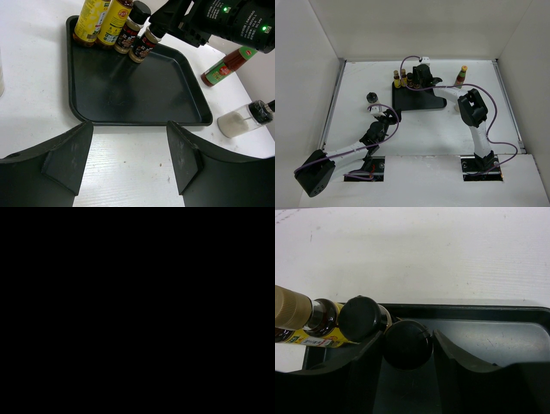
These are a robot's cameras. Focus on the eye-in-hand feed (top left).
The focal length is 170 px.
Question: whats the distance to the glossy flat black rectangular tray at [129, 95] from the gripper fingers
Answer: approx 7.4 inches

